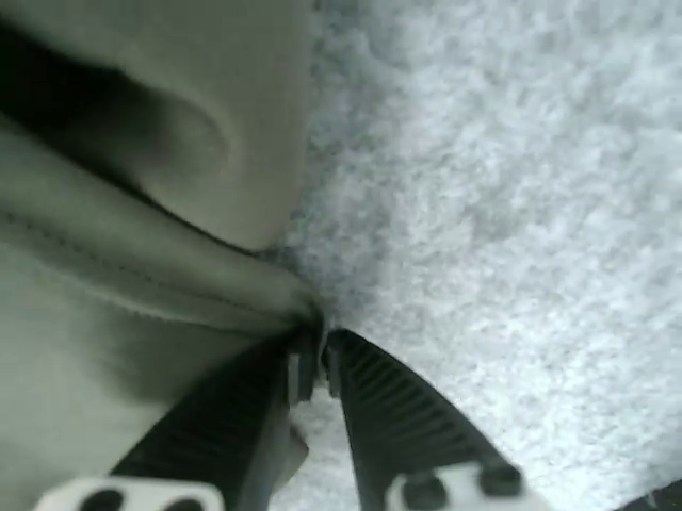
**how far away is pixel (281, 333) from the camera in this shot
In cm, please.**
12.1

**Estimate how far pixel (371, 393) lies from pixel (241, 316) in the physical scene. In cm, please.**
3.6

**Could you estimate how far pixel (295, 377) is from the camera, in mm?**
113

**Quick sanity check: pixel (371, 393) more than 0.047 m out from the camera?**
Yes.

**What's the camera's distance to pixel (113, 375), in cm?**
11.8

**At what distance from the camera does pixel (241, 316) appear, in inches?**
4.5

